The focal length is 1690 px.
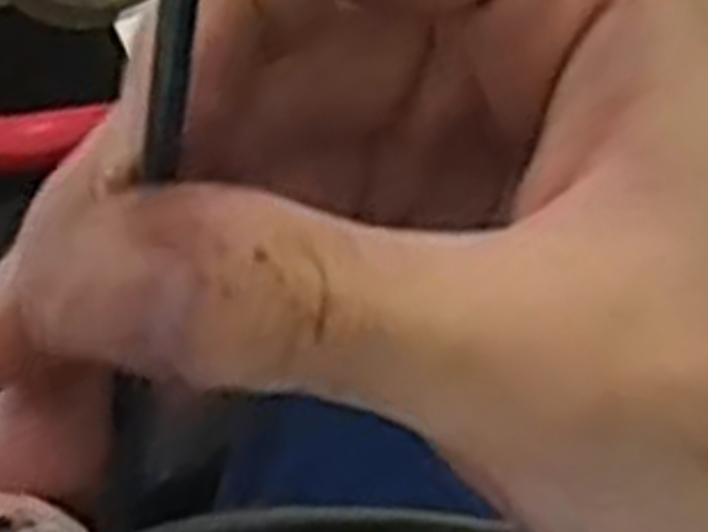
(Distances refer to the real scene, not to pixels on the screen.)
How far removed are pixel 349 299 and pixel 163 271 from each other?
20 mm

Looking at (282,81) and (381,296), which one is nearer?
(381,296)

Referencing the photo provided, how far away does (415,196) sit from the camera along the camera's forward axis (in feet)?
0.728

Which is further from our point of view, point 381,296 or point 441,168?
point 441,168

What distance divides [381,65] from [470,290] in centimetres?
4.1

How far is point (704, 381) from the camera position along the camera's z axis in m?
0.189

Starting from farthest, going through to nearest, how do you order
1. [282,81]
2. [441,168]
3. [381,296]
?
1. [441,168]
2. [282,81]
3. [381,296]

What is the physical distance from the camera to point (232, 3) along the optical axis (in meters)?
0.183

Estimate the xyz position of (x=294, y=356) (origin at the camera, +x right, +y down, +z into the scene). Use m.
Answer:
(-0.006, 0.009, 0.175)

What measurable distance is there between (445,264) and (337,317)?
17 millimetres

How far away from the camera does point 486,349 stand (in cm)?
17.9

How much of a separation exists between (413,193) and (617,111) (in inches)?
1.36

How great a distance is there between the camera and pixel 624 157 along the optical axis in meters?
0.197

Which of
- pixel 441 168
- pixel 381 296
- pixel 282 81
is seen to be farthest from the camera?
pixel 441 168

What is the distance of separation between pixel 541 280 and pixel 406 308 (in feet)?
0.060

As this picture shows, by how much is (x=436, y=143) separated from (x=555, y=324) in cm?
4.2

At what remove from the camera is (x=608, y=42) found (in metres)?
0.197

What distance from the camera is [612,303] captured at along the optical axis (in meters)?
0.187

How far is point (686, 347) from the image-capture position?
0.189 metres

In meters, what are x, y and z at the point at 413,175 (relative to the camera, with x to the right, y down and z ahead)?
(0.008, -0.012, 0.220)

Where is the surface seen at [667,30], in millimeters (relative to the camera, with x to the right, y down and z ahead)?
(36, -27, 197)

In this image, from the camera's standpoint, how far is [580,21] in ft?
0.646
